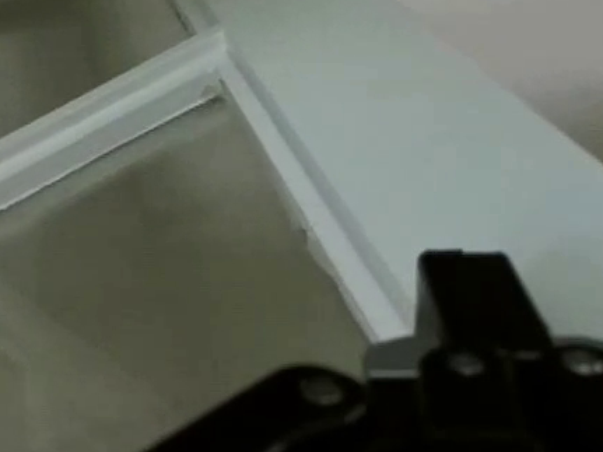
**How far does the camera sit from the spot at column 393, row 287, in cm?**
18.4 cm

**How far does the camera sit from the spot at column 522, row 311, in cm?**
14.6 cm

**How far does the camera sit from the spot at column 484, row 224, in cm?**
18.9 cm

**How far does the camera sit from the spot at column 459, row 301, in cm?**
15.0 cm

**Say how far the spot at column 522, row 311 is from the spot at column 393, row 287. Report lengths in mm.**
41 mm

